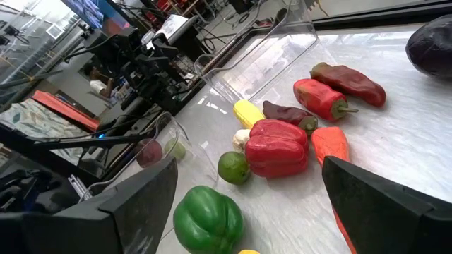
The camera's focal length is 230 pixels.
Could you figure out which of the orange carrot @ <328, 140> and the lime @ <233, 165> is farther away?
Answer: The lime.
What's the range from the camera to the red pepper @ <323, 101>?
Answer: Approximately 29.9 cm.
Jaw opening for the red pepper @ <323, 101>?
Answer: Approximately 3.8 cm.
